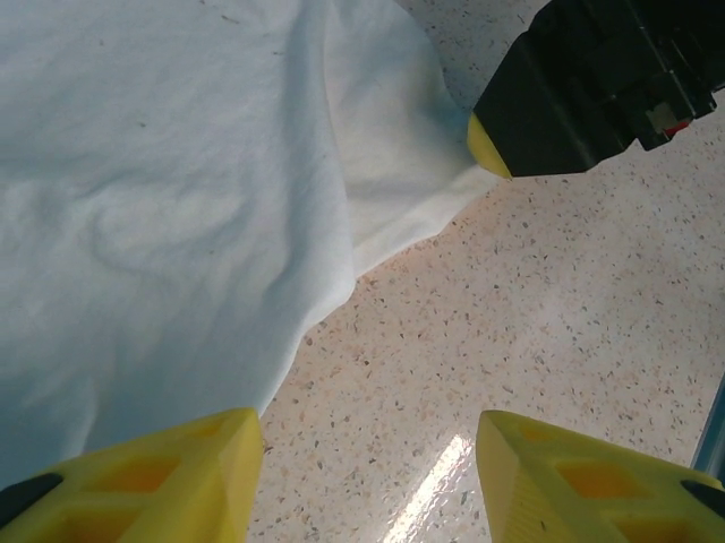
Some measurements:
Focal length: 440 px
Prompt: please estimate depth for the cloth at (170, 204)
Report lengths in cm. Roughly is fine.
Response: about 19 cm

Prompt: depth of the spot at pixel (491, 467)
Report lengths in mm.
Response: about 84 mm

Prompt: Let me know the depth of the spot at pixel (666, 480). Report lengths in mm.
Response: about 63 mm

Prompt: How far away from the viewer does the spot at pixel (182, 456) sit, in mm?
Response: about 71 mm

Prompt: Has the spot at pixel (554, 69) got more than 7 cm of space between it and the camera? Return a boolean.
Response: true

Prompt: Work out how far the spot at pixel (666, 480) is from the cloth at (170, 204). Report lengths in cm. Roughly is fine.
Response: about 19 cm

